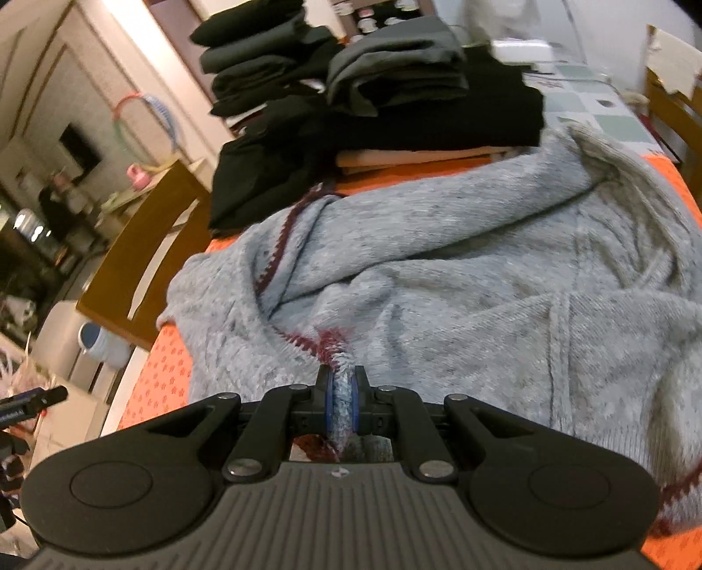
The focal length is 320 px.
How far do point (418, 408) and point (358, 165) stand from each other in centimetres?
43.8

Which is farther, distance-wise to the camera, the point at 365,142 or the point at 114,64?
the point at 114,64

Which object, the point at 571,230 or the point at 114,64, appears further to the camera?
the point at 114,64

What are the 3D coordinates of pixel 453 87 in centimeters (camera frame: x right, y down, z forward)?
(14.2, -26.2, 33.7)

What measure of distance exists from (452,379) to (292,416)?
7.77 inches

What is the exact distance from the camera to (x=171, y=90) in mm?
2054

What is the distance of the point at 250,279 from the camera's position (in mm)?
365

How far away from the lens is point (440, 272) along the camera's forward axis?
0.30m

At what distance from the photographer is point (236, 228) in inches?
20.48

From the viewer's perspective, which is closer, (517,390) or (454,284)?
(517,390)

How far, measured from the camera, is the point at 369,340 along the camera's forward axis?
1.005 ft

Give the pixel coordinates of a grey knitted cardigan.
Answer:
(482, 271)

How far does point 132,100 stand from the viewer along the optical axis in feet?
6.96

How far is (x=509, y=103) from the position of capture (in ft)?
1.07

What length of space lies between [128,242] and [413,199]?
1.889 feet

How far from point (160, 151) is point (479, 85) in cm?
322.8

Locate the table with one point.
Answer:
(420,175)

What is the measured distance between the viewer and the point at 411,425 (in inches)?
2.92

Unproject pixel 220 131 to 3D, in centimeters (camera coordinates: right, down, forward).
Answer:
(-111.7, -148.5, 258.8)
